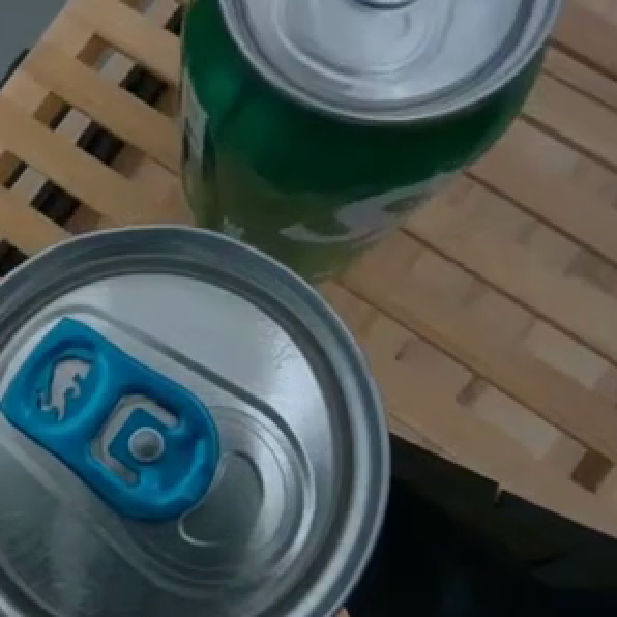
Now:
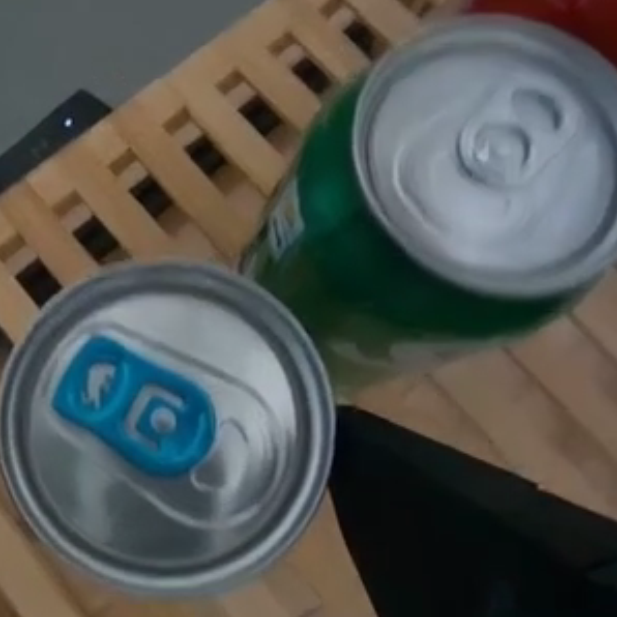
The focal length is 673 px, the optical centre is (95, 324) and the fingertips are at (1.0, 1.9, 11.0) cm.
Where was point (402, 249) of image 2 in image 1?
[314, 108]
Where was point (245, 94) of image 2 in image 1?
[162, 5]
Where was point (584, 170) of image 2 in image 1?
out of view
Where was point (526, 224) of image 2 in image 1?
[439, 34]
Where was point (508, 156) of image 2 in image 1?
out of view
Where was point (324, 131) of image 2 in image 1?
[197, 8]
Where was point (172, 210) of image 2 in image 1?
[126, 150]
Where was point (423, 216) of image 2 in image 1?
[322, 65]
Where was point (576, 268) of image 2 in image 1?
[511, 57]
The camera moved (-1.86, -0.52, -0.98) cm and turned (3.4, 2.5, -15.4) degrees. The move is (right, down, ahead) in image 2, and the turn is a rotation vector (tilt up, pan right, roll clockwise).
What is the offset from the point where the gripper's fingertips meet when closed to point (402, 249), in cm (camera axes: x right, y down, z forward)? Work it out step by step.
Same point in image 1: (314, 108)
Lens distortion: small
Without the rotation = (314, 108) rotated by (-3.4, -2.5, 15.4) degrees = (322, 213)
Parallax in x = 322 - 402 = -80 px
Pixels from centre = 322 - 95 = 227 px
Depth = (focal length * move right - pixels from centre * move ahead) / parallax = (673 * (-1.86) - 227 * (-0.98)) / (-80) = (-1251.78 - (-222.46)) / (-80) = -1029.32 / (-80) = 12.9 cm
Right of the camera = (x - centre x) * depth / focal length = (402 - 95) * 12.9 / 673 = 5.9 cm
Down from the camera = (y - centre y) * depth / focal length = (249 - 324) * 12.9 / 673 = -1.4 cm
Offset = (right, down, depth) - fingertips = (5.9, -1.4, 12.9) - (1.0, 1.9, 11.0) = (4.9, -3.3, 1.9) cm
Between the fingers? no
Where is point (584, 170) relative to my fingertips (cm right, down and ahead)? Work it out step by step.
Same point in image 1: out of view, so can't triangulate
Estimated depth ~ 12.0 cm
Right of the camera ~ 8.9 cm
Down from the camera ~ -2.8 cm
Offset = (right, down, depth) - fingertips = (8.9, -2.8, 12.0) - (1.0, 1.9, 11.0) = (7.9, -4.7, 1.0) cm
Between the fingers? no
